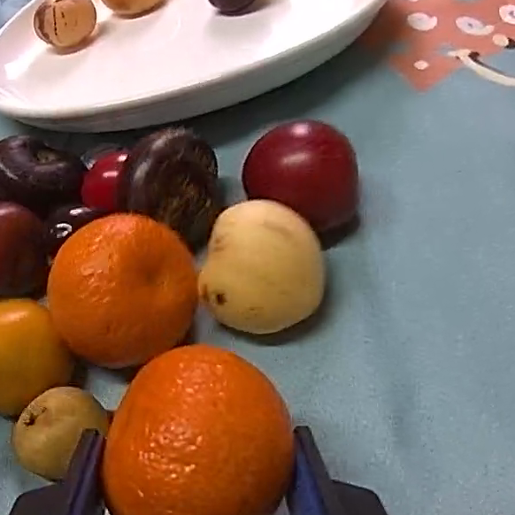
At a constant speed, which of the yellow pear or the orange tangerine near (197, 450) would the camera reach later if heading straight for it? the yellow pear
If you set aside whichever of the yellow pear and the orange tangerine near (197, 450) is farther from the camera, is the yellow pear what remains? no
